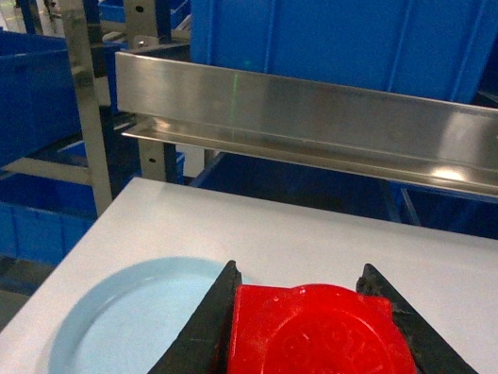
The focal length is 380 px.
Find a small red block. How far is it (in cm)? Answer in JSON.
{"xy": [319, 349], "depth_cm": 6.6}
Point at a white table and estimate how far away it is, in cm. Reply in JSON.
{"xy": [333, 238], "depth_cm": 47.2}
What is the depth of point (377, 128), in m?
0.419
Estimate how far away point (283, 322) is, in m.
0.069
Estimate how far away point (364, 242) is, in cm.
47.4
